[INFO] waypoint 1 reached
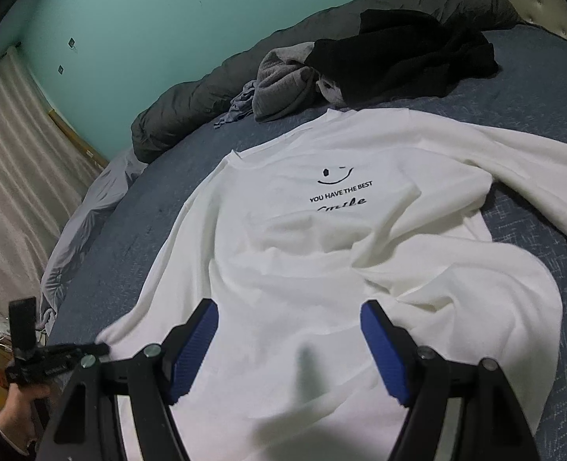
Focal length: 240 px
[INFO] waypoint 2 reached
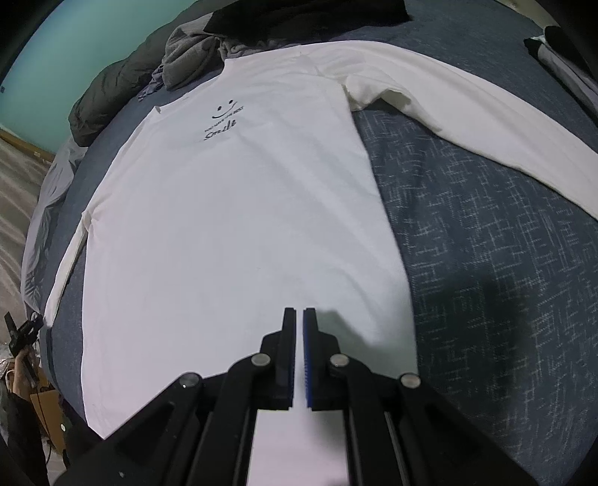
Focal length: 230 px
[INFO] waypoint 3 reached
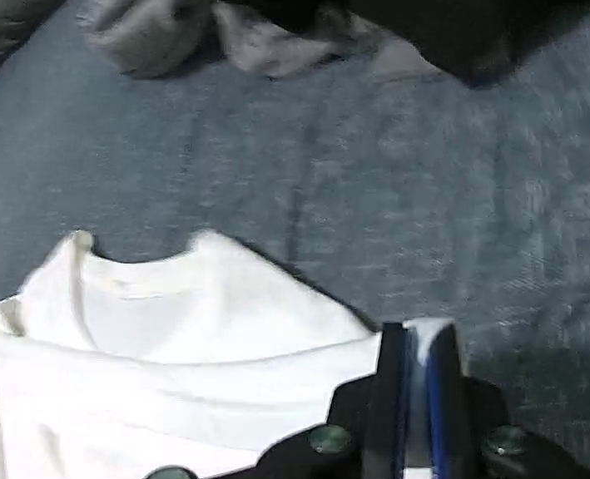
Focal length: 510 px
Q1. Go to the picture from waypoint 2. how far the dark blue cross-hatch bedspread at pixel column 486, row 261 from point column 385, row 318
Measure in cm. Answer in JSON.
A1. {"result_cm": 8.0}

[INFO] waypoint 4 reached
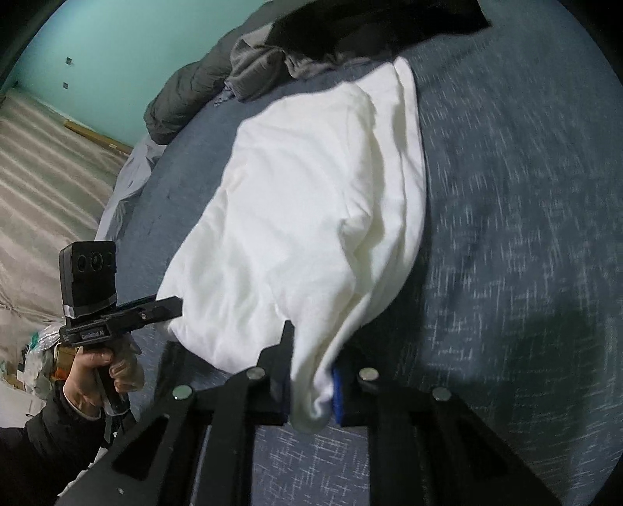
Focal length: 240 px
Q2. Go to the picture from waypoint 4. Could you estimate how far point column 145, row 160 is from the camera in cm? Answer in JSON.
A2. {"result_cm": 100.5}

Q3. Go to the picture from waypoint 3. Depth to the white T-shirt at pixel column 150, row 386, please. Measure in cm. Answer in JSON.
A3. {"result_cm": 26.2}

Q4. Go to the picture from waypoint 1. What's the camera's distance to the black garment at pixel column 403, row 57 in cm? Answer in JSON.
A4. {"result_cm": 28.1}

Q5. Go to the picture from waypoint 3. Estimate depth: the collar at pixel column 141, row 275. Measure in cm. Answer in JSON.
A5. {"result_cm": 33.0}

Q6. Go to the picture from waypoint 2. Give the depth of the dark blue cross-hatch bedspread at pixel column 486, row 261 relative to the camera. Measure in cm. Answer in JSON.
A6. {"result_cm": 11.5}

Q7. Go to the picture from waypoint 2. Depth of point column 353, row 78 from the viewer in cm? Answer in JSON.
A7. {"result_cm": 18.1}

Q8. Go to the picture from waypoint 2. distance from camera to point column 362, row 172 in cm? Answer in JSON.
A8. {"result_cm": 16.0}

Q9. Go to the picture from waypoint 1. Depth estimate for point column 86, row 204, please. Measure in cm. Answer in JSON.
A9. {"result_cm": 100.5}

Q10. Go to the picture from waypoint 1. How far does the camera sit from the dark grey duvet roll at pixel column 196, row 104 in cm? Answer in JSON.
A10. {"result_cm": 86.4}

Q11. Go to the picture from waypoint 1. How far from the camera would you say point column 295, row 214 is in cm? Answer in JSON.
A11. {"result_cm": 21.5}

